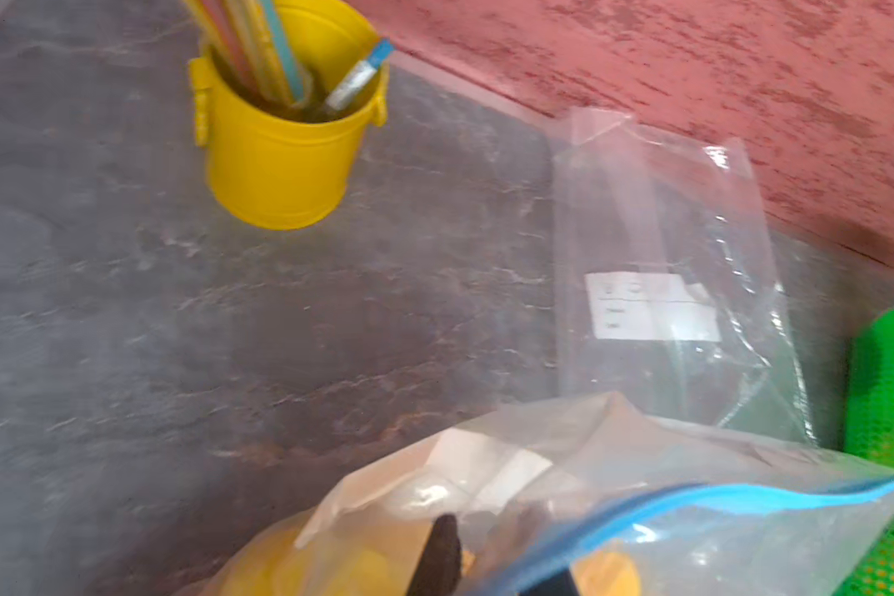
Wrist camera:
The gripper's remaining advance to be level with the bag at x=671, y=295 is 35.0 cm.
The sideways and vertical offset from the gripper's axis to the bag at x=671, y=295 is 15.9 cm to the right and 19.0 cm down.
